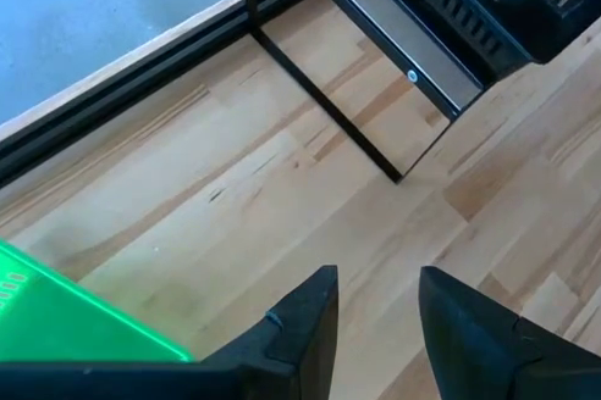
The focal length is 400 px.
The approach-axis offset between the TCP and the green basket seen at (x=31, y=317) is 14.4 centimetres.
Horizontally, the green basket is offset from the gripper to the left.
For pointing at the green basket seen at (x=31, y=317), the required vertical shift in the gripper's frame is down.
